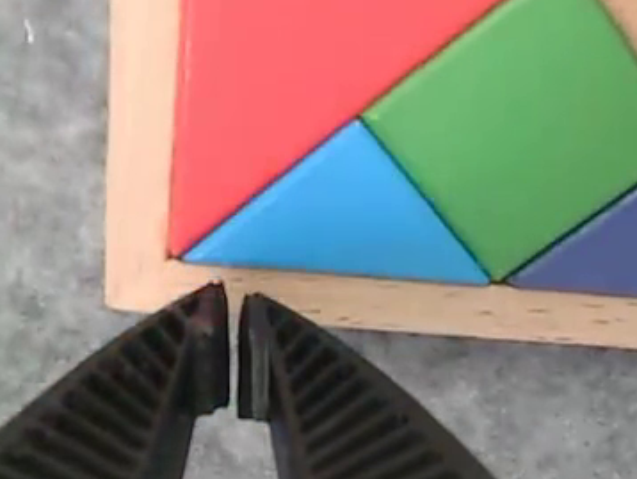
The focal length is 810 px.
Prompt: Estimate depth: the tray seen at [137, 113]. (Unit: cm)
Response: 13.1 cm.

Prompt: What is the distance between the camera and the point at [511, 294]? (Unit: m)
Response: 0.147 m.

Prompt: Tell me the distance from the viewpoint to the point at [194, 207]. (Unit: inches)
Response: 5.4 in.

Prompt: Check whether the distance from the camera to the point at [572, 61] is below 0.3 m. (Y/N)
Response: Y.

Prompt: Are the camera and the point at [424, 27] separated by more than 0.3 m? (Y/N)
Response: N.

